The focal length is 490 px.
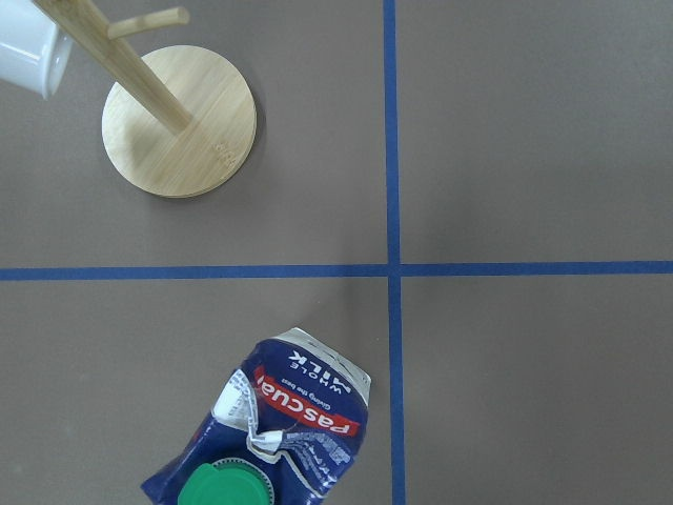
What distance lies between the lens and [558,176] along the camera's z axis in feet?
1.284

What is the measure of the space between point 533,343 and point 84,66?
439 millimetres

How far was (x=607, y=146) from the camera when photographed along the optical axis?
1.286 ft

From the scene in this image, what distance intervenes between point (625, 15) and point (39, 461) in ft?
1.966

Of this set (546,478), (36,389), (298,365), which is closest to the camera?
(298,365)

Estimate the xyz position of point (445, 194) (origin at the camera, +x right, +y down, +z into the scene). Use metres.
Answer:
(0.087, -0.049, 0.395)

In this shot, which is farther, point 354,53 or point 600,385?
point 354,53

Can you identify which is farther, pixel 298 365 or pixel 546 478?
pixel 546 478

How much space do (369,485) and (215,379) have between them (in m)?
0.146

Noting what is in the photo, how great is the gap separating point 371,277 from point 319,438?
0.211 metres

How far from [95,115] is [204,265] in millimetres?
162

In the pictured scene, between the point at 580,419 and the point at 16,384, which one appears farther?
the point at 16,384

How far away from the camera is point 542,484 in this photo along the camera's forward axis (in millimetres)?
369

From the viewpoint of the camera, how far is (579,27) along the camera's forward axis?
40.3cm

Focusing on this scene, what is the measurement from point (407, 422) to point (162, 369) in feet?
0.650

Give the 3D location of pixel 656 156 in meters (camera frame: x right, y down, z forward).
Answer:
(0.255, -0.079, 0.389)

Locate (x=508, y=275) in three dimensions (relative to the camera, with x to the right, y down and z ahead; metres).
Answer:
(0.135, 0.016, 0.386)

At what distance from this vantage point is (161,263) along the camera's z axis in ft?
1.315

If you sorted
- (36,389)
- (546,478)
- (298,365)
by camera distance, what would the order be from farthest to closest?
(36,389) > (546,478) > (298,365)

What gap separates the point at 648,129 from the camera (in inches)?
15.41

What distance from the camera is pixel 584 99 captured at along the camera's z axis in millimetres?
397

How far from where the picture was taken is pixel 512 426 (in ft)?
1.227

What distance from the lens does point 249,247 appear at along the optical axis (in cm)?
39.8
